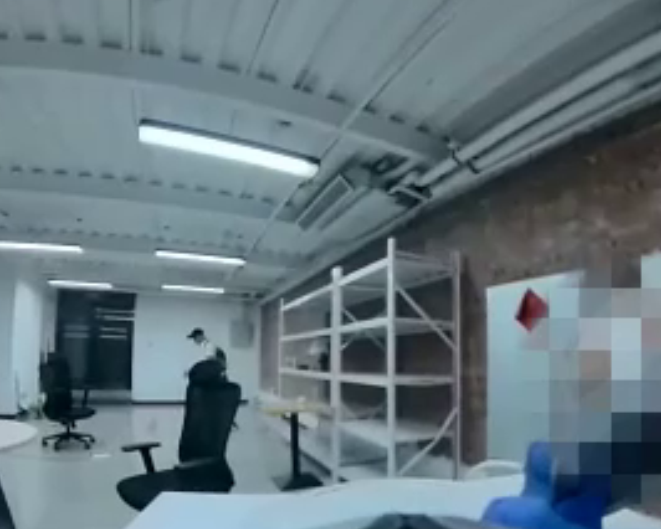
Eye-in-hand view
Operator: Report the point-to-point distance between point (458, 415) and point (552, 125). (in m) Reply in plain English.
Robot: The estimated distance from point (552, 125) to point (458, 415) is 2.01 metres.
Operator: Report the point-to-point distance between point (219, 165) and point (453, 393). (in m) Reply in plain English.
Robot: The estimated distance from point (453, 393) to point (219, 165) is 2.73 metres.
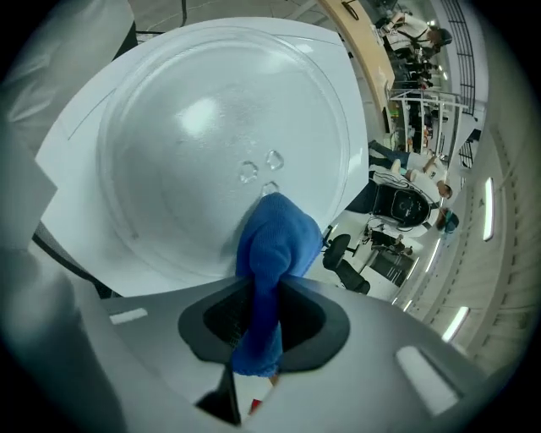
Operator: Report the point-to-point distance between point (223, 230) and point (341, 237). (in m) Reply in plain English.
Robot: The estimated distance from point (341, 237) to point (223, 230) is 1.91 metres.
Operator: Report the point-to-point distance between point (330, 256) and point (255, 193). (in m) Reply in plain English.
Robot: The estimated distance from point (255, 193) to point (330, 256) is 1.87 metres.
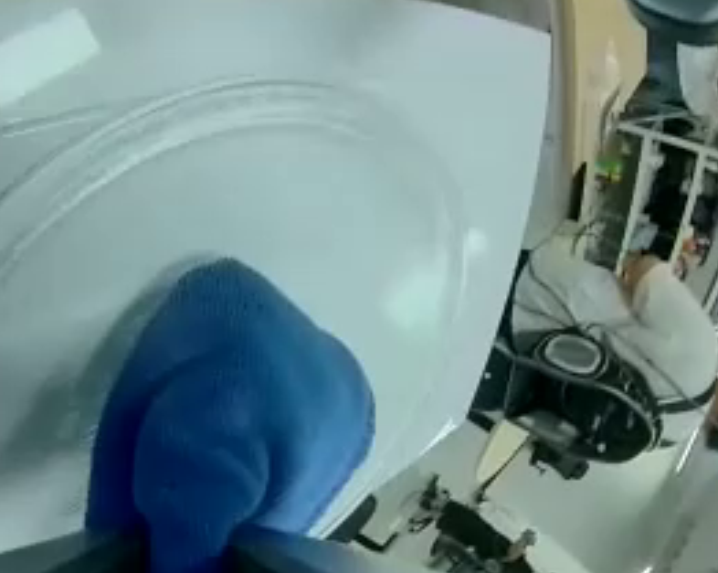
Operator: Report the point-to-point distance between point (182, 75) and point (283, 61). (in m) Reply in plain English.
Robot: The estimated distance from point (283, 61) to point (182, 75) is 0.04 metres.
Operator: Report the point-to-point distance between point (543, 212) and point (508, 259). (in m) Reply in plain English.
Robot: The estimated distance from point (508, 259) to point (543, 212) is 3.37 metres.
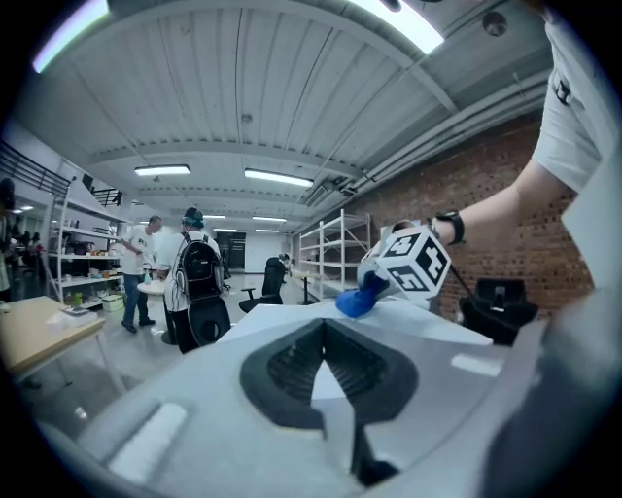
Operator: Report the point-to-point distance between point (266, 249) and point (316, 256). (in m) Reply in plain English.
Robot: The estimated distance from point (316, 256) to point (266, 249) is 2.25 metres.
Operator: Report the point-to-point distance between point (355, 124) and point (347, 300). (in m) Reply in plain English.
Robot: The estimated distance from point (347, 300) to point (355, 124) is 2.04 metres.
